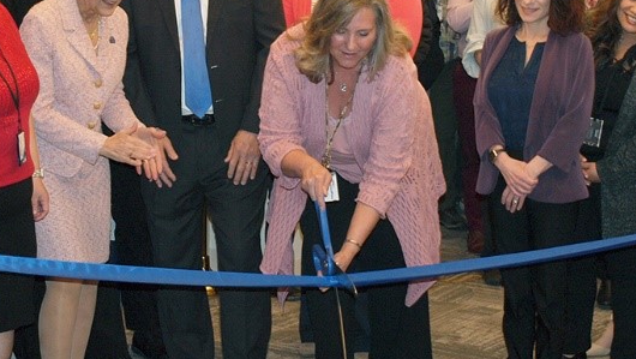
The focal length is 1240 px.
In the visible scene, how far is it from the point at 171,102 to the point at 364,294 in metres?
1.13

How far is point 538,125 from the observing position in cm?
414

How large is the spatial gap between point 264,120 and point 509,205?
874 mm

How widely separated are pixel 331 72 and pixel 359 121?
0.18 meters

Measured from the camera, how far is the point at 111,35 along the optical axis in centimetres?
412

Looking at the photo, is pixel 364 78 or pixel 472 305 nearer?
pixel 364 78

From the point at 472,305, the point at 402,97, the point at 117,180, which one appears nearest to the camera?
the point at 402,97

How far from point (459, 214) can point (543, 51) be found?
369 cm

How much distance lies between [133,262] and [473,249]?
8.29ft

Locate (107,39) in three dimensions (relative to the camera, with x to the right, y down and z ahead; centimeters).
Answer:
(-70, -46, 410)

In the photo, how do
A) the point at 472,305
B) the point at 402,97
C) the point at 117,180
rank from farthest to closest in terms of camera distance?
the point at 472,305 > the point at 117,180 > the point at 402,97

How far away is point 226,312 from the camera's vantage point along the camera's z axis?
4350 millimetres

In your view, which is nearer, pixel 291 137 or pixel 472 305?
pixel 291 137

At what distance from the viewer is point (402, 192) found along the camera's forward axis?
13.5ft

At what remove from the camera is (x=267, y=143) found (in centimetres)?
406

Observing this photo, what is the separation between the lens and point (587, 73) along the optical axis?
13.5 feet

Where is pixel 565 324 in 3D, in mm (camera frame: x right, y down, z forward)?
(853, 500, 4256)

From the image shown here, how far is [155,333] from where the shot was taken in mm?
5022

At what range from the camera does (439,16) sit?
7235mm

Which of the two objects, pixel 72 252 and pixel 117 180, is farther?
pixel 117 180

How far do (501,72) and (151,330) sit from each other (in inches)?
71.2

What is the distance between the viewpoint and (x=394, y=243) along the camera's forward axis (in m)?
4.18

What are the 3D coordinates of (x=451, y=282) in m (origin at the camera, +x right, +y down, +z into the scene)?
(0.68, 0.52, 6.26)
